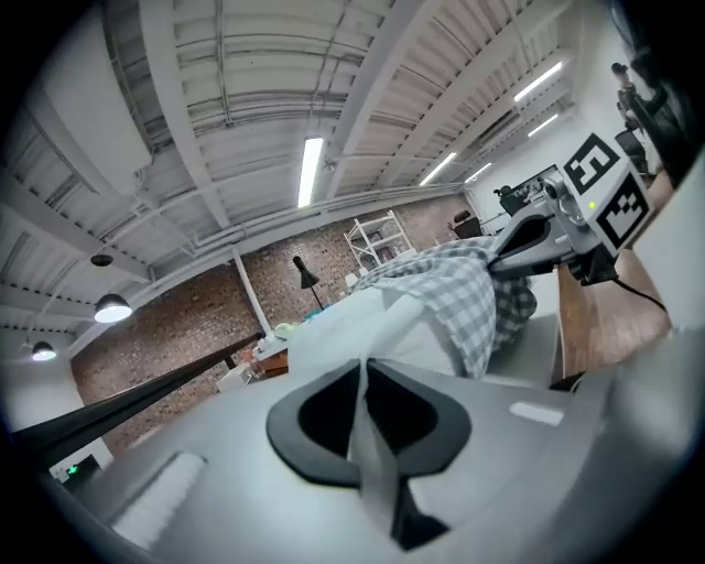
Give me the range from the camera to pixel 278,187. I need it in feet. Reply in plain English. Somewhere near 8.1ft.
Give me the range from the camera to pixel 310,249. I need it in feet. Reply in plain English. Somewhere near 10.4ft.
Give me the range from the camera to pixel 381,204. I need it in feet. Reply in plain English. Somewhere near 13.2ft.
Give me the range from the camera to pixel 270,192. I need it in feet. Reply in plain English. Somewhere near 8.0ft.
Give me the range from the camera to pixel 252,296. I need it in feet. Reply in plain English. Somewhere near 8.1ft.
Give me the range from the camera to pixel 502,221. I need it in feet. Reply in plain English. Somewhere near 13.4ft.
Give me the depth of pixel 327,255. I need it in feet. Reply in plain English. Roughly 10.7ft from the viewpoint.
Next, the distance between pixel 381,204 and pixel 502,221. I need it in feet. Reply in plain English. About 12.9ft.
